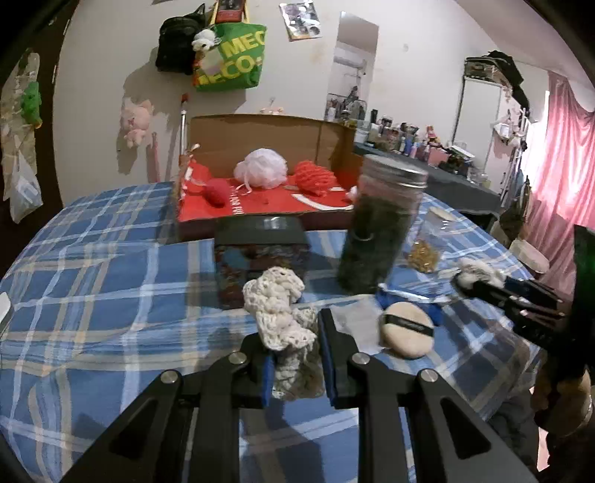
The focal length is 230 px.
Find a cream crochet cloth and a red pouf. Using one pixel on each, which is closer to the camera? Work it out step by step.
Cream crochet cloth: pixel (290, 333), depth ≈ 8.3 cm
Red pouf: pixel (312, 178), depth ≈ 39.6 cm
Compare the depths: 8.3 < 39.6
Answer: cream crochet cloth
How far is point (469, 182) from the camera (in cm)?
112.2
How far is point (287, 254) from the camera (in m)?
0.160
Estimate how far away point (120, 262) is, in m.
0.195
